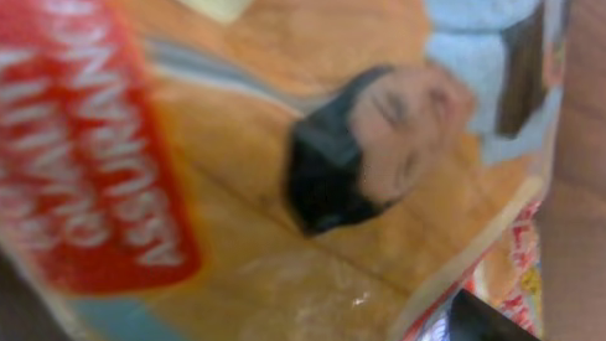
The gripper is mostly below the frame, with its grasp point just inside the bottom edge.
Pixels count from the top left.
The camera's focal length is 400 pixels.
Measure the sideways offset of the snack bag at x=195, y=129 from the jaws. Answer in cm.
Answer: Left by 2.0 centimeters.
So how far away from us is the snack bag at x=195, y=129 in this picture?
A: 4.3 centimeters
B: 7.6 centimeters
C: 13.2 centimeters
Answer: B
